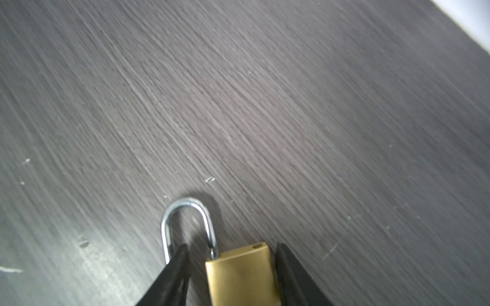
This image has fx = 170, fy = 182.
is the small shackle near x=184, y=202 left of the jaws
yes
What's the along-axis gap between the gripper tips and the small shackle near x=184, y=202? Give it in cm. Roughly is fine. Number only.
2
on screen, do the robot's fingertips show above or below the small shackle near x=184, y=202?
below
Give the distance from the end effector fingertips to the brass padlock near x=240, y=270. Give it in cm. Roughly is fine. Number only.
1
